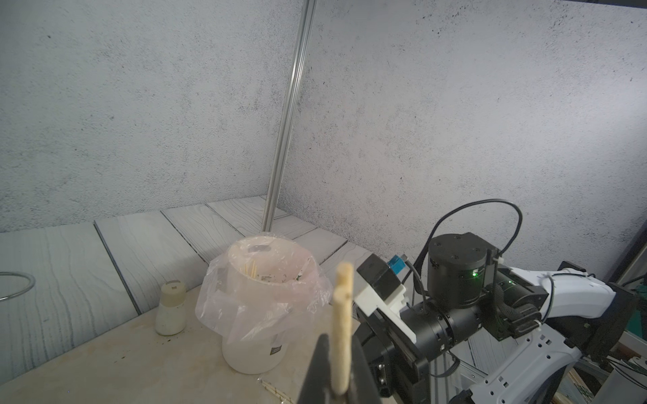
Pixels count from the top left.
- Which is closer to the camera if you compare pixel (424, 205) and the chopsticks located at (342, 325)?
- The chopsticks located at (342, 325)
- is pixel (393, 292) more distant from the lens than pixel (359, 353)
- Yep
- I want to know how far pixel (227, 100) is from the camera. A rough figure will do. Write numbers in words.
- Five hundred ninety-eight millimetres
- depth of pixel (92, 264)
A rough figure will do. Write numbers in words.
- Four hundred forty-seven millimetres
